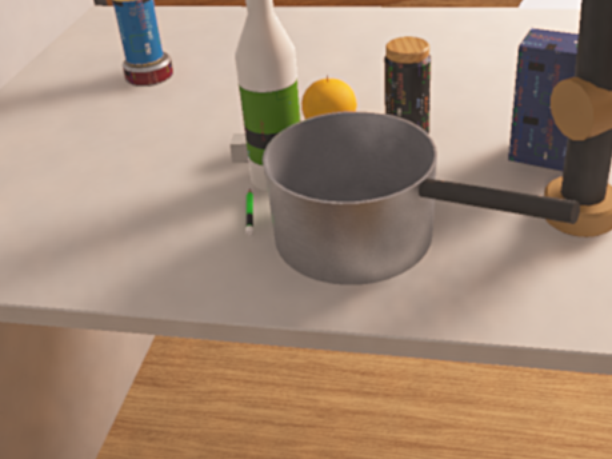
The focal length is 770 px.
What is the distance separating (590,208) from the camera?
892 mm

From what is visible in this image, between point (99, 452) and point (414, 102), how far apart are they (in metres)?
1.233

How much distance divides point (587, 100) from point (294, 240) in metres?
0.352

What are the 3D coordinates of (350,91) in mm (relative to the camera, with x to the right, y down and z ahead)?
(65, -202, 1110)

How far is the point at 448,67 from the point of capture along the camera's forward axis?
1.292 meters

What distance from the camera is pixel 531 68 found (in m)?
0.954

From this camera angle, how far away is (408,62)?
1.020m

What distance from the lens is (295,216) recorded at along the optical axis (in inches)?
32.98

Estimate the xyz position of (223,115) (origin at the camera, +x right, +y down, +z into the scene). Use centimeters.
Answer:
(-13.1, -18.1, 121.1)

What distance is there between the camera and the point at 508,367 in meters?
1.957

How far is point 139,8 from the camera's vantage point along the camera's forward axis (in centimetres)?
123.6

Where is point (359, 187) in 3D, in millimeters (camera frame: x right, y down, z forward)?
(71, -56, 1016)

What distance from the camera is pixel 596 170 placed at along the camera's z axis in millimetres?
866

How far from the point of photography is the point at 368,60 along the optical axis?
133.5cm
